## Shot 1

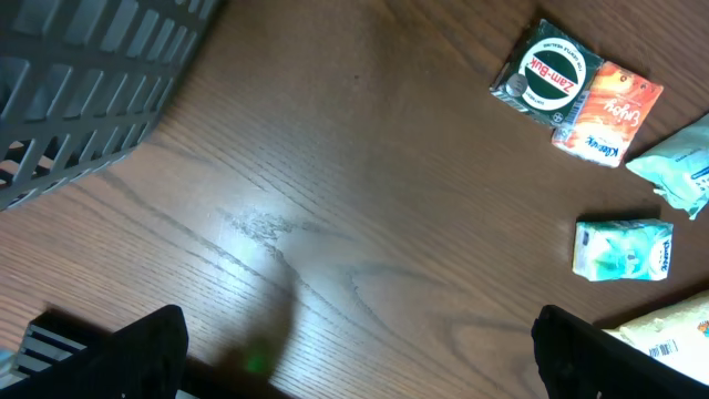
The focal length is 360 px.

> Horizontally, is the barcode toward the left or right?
right
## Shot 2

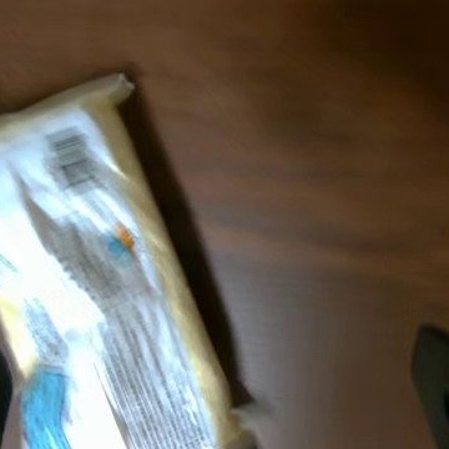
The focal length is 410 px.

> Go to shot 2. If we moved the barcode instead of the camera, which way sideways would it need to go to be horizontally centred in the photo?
right
